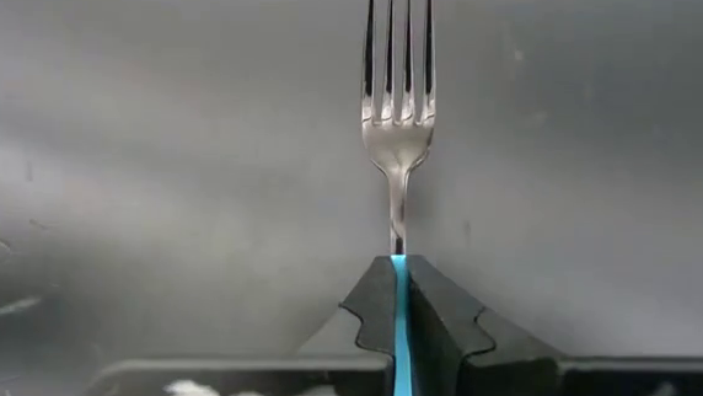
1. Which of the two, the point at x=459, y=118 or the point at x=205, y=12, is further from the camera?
The point at x=205, y=12
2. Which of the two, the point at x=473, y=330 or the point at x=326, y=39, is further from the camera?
The point at x=326, y=39
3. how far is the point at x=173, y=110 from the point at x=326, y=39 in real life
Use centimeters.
8.1 cm
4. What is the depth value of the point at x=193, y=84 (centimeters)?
19.4 cm
